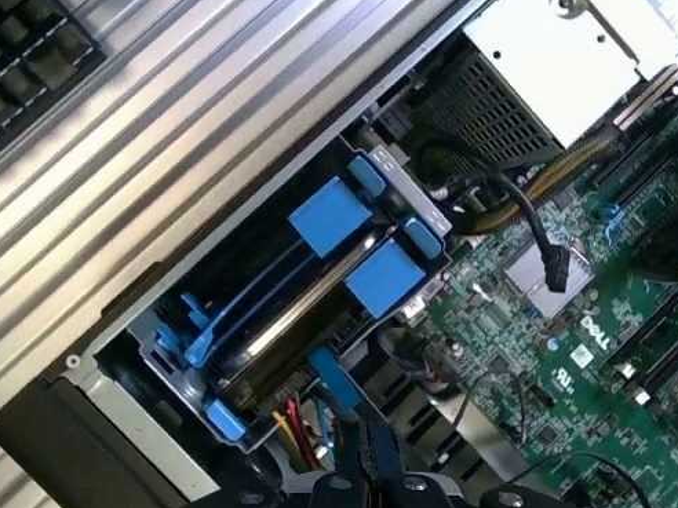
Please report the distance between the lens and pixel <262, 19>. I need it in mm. Maybe 367 millimetres.
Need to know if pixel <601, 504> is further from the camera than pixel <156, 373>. yep
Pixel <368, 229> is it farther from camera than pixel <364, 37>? nope
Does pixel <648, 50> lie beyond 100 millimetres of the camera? yep
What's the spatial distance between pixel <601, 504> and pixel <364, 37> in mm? It comes to 361 millimetres.
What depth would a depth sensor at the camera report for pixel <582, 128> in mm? About 214 millimetres.
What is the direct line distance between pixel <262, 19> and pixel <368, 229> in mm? About 217 millimetres.
